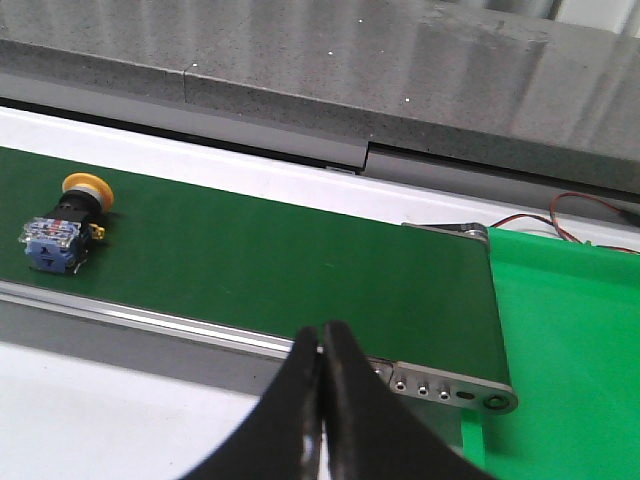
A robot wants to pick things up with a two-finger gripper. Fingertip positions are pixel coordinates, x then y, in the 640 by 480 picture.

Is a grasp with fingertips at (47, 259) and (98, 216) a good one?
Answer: No

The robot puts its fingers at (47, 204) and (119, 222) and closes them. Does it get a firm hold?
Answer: Yes

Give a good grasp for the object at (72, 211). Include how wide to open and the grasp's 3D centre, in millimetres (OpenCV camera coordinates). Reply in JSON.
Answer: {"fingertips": [[41, 209], [125, 219]], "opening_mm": 63, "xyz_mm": [-181, -11, 386]}

